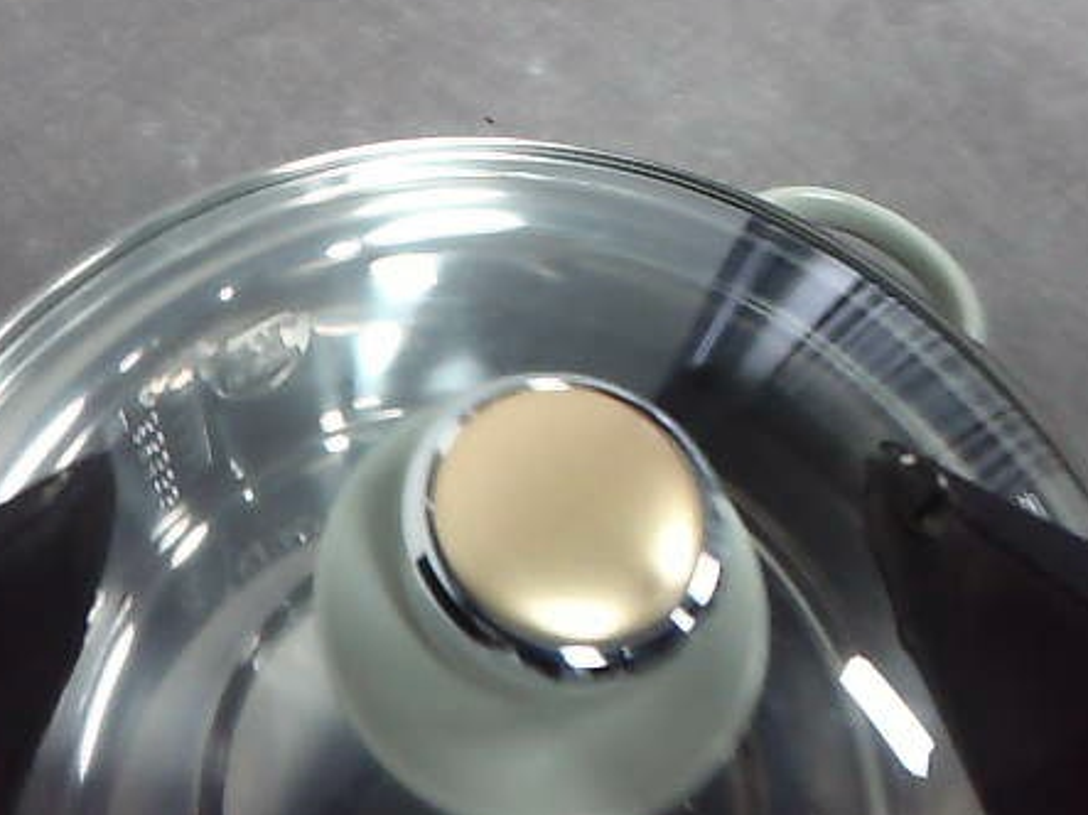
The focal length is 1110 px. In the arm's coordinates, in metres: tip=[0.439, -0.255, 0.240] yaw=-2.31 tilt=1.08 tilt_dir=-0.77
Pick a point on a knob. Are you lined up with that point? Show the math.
Knob: pixel (541, 602)
Going straight down, the gripper lands at: (481, 587)
Error right in the picture ~ 0.008 m
Error up in the picture ~ -0.002 m
Picture right, in the arm's axes = (cos(yaw), sin(yaw)) = (cos(-2.31), sin(-2.31)) = (-0.674, -0.739)
Picture up, in the arm's axes = (-sin(yaw), cos(yaw)) = (0.739, -0.674)
Move = error right * picture right + error up * picture up = 0.008 * (-0.674, -0.739) + (-0.002) * (0.739, -0.674) = (-0.007, -0.005) m
Goal = tip + move = (0.439, -0.255) + (-0.007, -0.005) = (0.432, -0.260) m
Length of the move = sqrt((-0.007)**2 + (-0.005)**2) = 0.009 m
Lined up (within 0.02 m)? 0.009 < 0.02, so yes
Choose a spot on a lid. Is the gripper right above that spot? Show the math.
Lid: pixel (308, 335)
Going straight down, the gripper lands at: (481, 587)
Error right in the picture ~ -0.038 m
Error up in the picture ~ 0.094 m
Picture right, in the arm's axes = (cos(yaw), sin(yaw)) = (cos(-2.31), sin(-2.31)) = (-0.674, -0.739)
Picture up, in the arm's axes = (-sin(yaw), cos(yaw)) = (0.739, -0.674)
Move = error right * picture right + error up * picture up = -0.038 * (-0.674, -0.739) + 0.094 * (0.739, -0.674) = (0.095, -0.035) m
Goal = tip + move = (0.439, -0.255) + (0.095, -0.035) = (0.534, -0.290) m
Length of the move = sqrt(0.095**2 + (-0.035)**2) = 0.101 m
Lined up (within 0.02 m)? 0.101 >= 0.02, so no
